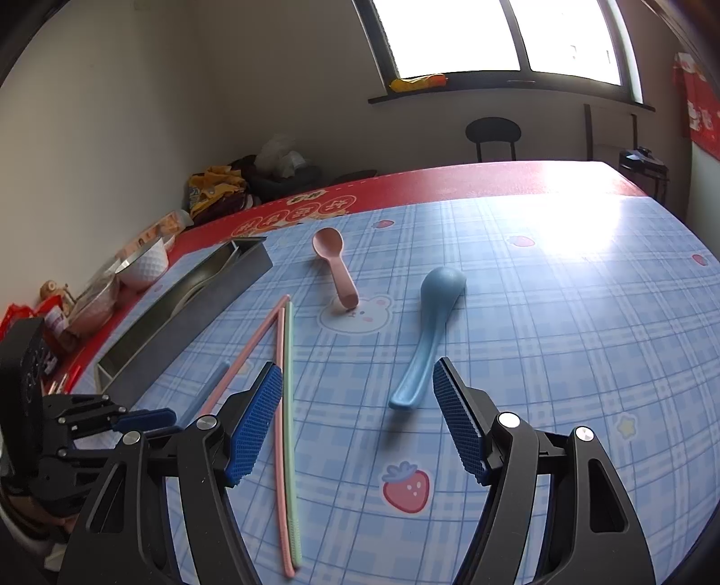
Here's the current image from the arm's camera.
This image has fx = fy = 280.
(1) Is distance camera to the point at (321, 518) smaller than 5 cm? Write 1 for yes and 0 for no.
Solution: 0
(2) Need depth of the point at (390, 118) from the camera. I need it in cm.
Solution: About 104.4 cm from the camera.
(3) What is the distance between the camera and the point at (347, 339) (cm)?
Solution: The camera is 21.7 cm from the point at (347, 339).
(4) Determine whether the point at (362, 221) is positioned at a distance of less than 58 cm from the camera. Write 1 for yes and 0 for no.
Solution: 1
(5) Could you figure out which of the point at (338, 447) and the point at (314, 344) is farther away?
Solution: Probably the point at (314, 344).
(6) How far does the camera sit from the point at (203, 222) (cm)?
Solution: It's roughly 86.2 cm from the lens.
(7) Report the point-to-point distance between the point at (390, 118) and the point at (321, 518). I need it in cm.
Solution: I get 132.2 cm.
